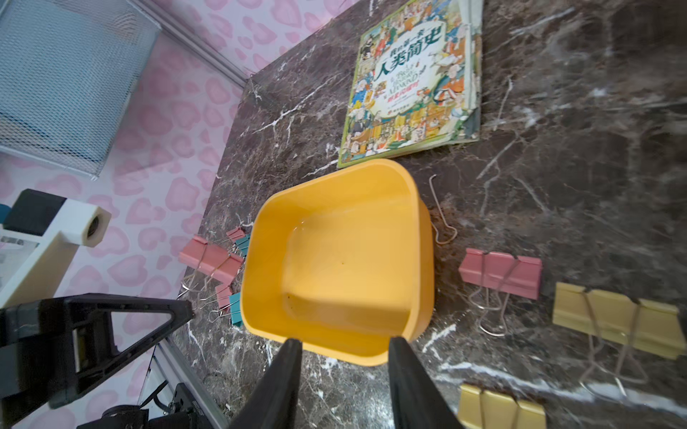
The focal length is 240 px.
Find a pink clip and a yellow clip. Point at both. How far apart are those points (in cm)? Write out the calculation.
Pink clip: at (521, 283), depth ≈ 17.0 cm
Yellow clip: at (607, 309), depth ≈ 14.5 cm
Difference across the image ≈ 3.4 cm
Depth difference = 17.0 - 14.5 = 2.5 cm
Straight-line distance = √(difference across the image² + depth difference²) = √(3.4² + 2.5²) = 4.2 cm
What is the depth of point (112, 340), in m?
0.18
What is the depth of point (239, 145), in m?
0.64
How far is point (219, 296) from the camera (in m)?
0.45
